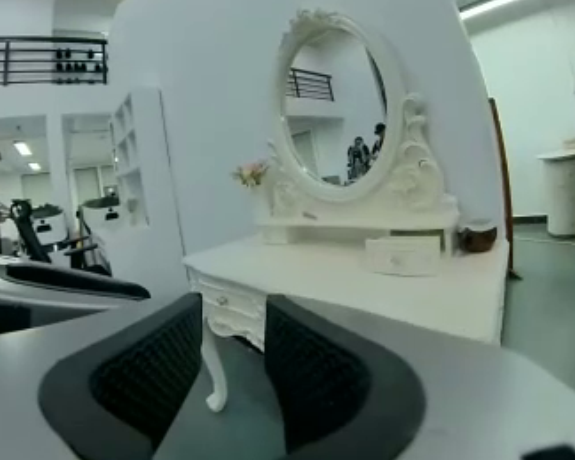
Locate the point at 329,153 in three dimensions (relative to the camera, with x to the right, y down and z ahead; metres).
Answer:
(0.163, -0.280, 0.985)

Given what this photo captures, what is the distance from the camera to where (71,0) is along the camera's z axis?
8.998ft

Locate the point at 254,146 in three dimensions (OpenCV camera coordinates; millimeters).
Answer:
(-155, -402, 1251)

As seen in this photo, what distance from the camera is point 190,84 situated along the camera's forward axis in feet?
4.91

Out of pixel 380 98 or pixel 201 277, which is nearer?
pixel 380 98

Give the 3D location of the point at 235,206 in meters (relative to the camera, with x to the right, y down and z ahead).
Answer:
(-0.292, -0.124, 1.486)

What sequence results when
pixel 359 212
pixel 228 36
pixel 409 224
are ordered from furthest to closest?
pixel 228 36 > pixel 359 212 > pixel 409 224

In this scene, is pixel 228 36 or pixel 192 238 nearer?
pixel 228 36

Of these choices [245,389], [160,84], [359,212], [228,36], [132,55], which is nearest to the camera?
[359,212]

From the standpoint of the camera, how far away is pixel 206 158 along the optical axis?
1.58 meters

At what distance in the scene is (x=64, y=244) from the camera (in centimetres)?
236.3

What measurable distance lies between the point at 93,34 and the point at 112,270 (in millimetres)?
4688

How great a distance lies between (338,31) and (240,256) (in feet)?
2.88

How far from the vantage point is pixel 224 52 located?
47.26 inches

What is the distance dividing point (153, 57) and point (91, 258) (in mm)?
2219

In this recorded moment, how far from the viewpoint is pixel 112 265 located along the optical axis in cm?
168.7

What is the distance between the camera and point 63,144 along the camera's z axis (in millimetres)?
2751

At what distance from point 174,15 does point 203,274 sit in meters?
1.89

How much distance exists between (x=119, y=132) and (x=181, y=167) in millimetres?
900

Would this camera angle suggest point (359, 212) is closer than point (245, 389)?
Yes

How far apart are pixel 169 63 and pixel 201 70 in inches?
21.08

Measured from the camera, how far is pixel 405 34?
2.133 feet

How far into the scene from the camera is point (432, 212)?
748 mm
